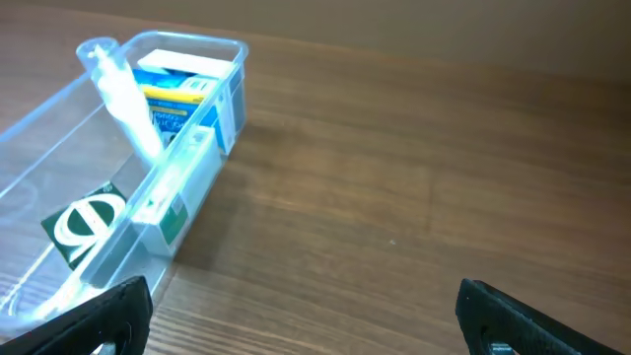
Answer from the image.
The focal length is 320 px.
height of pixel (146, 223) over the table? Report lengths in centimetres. Its height is 5.5 cm.
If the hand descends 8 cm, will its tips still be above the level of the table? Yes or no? yes
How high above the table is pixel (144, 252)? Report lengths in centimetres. Its height is 3.5 cm.
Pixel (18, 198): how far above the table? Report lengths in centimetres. It's 3.5 cm up.
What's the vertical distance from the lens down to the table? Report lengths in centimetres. The camera is at 26.2 cm.
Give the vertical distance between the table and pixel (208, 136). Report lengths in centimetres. It's 5.5 cm up.
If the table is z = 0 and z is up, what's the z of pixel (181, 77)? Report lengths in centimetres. It's 8.6 cm up.
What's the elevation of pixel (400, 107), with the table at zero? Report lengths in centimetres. Its height is 0.0 cm.
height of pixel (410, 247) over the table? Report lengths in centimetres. Its height is 0.0 cm.
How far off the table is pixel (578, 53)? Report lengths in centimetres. Its height is 4.6 cm.
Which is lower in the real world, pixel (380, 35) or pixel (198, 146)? Pixel (380, 35) is lower.
